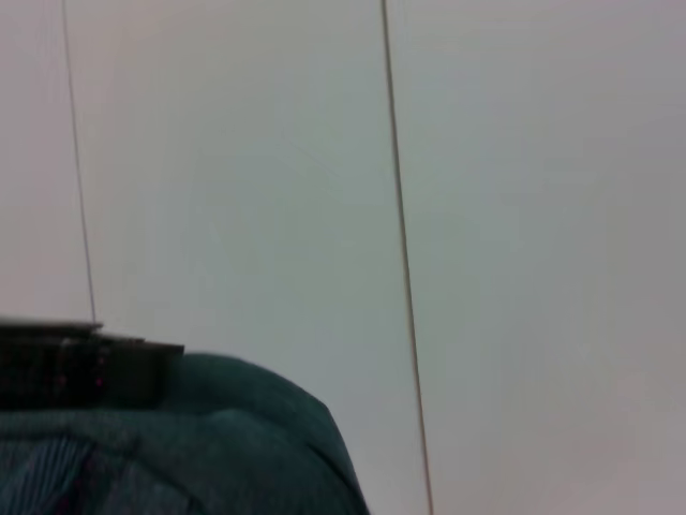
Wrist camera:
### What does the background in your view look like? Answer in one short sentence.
It is a plain, pale surface crossed by thin, dark, nearly vertical lines.

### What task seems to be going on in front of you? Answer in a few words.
Unclear from this view

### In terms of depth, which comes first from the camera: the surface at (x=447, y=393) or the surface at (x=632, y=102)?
surface at (x=632, y=102)

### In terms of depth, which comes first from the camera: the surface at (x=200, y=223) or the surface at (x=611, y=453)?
surface at (x=611, y=453)

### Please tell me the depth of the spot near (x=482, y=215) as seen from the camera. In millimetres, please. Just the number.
450

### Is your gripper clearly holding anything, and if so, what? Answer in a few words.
Can't tell from this view

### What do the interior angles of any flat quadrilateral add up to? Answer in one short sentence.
They add up to 360 degrees.

